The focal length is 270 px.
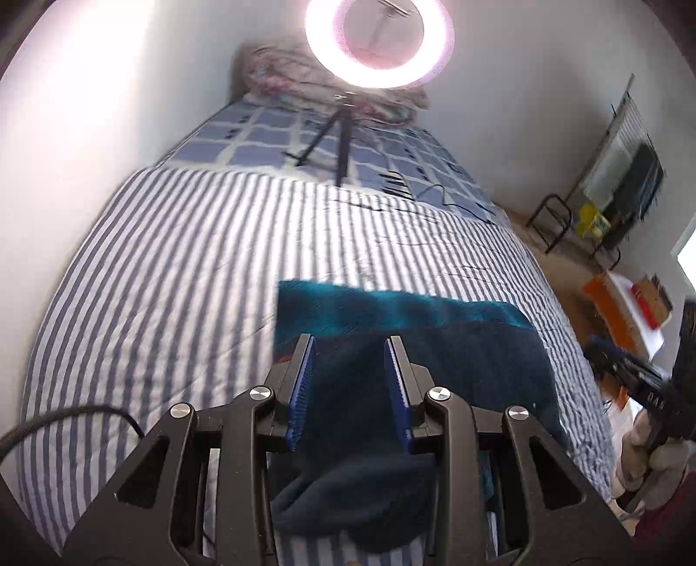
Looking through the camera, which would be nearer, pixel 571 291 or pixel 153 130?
pixel 153 130

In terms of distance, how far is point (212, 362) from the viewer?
23.2cm

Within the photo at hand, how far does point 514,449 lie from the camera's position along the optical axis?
0.049 m

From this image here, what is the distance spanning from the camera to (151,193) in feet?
1.149

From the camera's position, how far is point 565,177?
1574 millimetres

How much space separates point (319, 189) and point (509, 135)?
1647 mm

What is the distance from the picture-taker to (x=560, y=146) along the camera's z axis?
1.384 metres

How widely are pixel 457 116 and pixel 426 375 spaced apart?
171.1cm

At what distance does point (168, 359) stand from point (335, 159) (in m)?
0.603

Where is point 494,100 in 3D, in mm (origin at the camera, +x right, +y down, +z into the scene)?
(907, -1096, 1221)

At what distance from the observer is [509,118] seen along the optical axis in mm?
1298

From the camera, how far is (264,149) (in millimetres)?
589

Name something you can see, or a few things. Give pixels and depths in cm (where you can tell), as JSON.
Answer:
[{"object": "dark navy fleece garment", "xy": [478, 361]}, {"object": "small black tripod", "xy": [344, 139], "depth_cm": 49.9}, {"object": "blue checked sheet", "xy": [260, 144], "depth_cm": 60.9}, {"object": "black metal rack", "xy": [553, 217]}, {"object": "lit ring light", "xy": [379, 42]}, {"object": "blue-and-white striped quilt", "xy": [182, 270], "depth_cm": 28.6}]

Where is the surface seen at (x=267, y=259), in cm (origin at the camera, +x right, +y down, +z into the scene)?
(-10.9, -2.2, 34.6)

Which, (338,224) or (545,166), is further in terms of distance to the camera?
(545,166)

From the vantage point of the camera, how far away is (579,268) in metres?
1.838

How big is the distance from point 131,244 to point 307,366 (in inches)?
13.55

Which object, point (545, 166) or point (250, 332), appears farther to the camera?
point (545, 166)
